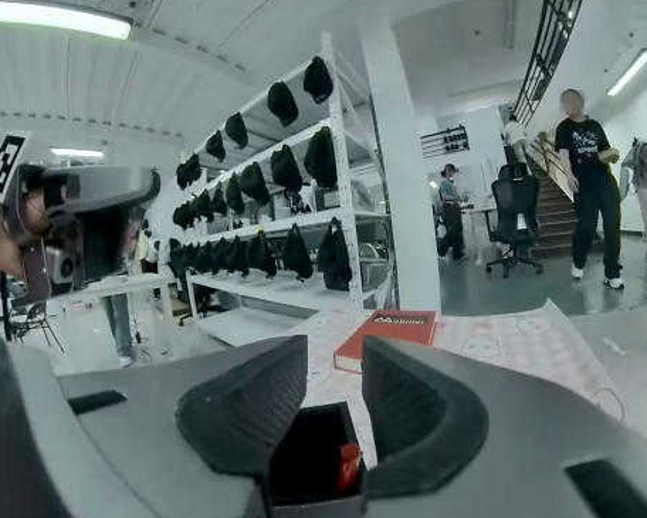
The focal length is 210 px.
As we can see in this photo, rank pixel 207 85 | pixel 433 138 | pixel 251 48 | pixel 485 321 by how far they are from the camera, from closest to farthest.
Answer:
pixel 485 321
pixel 251 48
pixel 207 85
pixel 433 138

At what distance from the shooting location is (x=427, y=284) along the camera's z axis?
1.24 metres

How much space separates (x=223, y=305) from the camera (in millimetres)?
2842

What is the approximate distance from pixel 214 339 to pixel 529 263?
11.466 feet

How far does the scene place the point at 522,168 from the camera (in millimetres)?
1475

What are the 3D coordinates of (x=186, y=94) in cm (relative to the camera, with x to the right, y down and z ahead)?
(-180.4, -204.2, 201.3)

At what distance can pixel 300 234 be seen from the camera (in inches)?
40.69

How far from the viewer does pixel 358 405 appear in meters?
0.31

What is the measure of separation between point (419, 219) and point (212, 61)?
2.54 metres

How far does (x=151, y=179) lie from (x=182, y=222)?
2.21 metres

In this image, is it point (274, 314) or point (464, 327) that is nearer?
point (464, 327)

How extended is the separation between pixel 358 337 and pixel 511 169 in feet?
7.50

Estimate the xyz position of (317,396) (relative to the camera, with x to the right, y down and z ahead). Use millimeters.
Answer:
(-13, 238, 345)

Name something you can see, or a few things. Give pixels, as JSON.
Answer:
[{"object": "red book", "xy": [386, 334]}, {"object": "pen holder", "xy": [305, 471]}, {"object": "red marker", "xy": [349, 466]}]

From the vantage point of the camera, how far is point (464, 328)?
46.8 cm

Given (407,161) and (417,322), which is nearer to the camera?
(417,322)

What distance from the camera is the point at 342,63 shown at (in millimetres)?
930

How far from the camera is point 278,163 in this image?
37.95 inches
